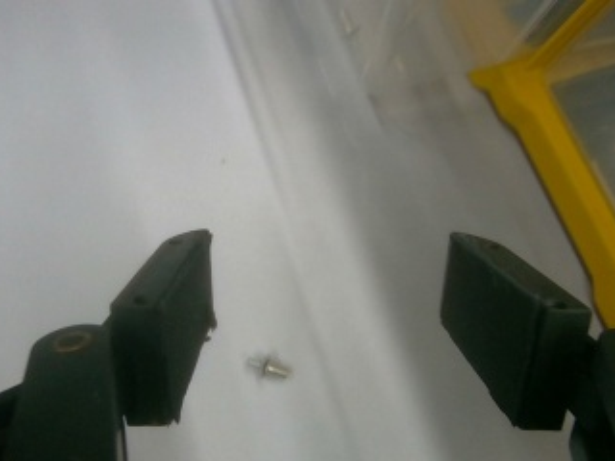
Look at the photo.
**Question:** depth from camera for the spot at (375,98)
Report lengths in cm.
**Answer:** 20.7 cm.

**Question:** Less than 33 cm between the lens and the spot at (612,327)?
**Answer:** Yes.

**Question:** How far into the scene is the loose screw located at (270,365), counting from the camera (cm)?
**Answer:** 16.4 cm.

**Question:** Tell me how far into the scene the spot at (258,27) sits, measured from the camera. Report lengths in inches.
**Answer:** 8.3 in.

